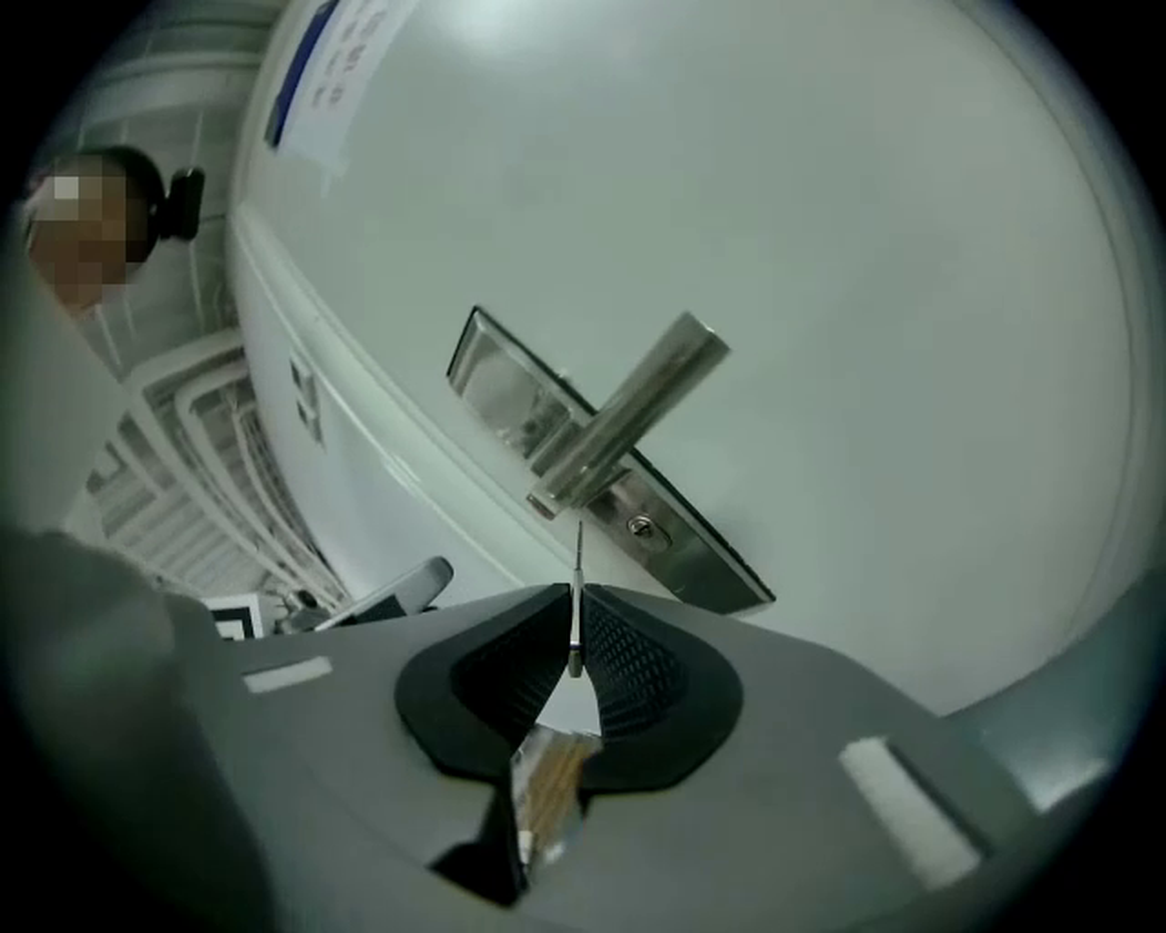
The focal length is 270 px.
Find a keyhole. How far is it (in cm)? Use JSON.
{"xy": [638, 527], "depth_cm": 20.6}
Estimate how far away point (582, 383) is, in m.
0.17
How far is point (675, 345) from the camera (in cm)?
8.7
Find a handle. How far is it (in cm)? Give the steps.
Position in the image: (629, 418)
Endpoints: (606, 401), (642, 434)
Size in pixels = √((642 − 606)² + (434 − 401)²) = 49 px
Actual size ≈ 2.0 cm
Distance = focal length × actual size / size in pixels = 270 × 2.0 / 49 = 11.0 cm
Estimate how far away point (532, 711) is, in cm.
8.2
